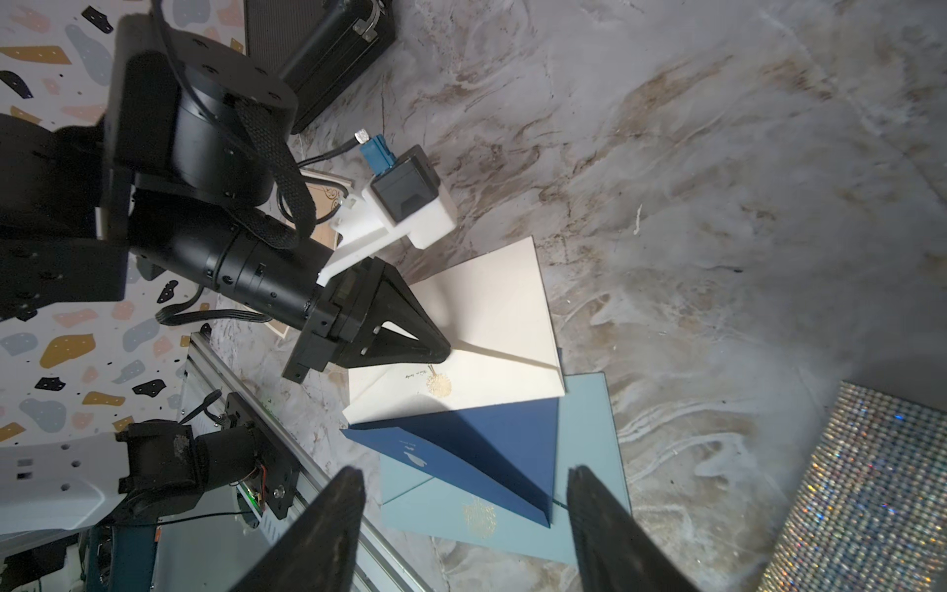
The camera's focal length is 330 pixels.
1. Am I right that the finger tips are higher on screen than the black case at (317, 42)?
No
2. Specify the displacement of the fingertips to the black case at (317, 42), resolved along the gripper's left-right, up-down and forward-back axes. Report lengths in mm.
Left by 156 mm, up by 151 mm and forward by 346 mm
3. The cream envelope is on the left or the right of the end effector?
Right
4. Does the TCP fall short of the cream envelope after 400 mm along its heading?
No
